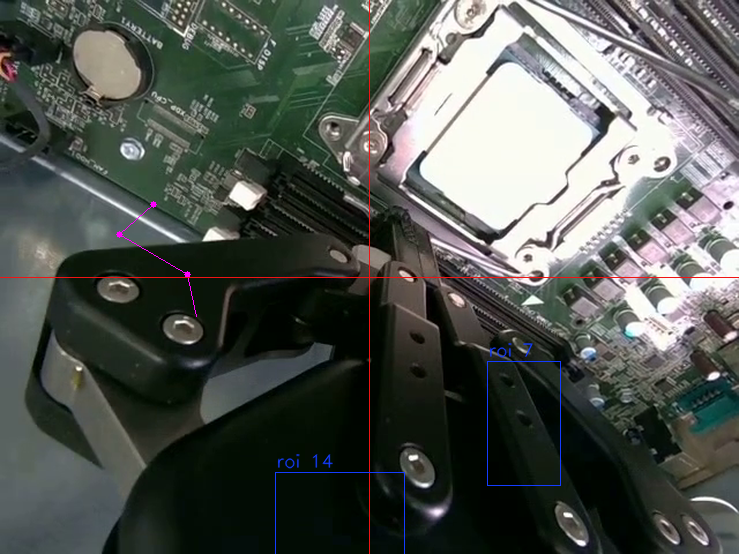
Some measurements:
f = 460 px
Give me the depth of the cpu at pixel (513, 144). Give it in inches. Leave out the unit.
5.6
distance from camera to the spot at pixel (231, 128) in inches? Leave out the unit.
6.0
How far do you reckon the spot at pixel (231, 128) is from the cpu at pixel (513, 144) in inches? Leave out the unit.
3.6
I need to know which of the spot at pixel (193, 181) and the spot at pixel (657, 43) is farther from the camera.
spot at pixel (193, 181)
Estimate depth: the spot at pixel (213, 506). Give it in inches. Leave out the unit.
2.2
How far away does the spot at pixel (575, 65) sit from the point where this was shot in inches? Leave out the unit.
5.3
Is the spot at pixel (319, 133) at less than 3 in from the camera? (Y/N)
N.
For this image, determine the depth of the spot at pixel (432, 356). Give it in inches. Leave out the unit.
3.6
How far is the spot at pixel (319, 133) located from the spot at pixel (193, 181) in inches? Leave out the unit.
1.9
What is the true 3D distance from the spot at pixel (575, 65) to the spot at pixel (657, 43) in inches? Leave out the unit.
0.9
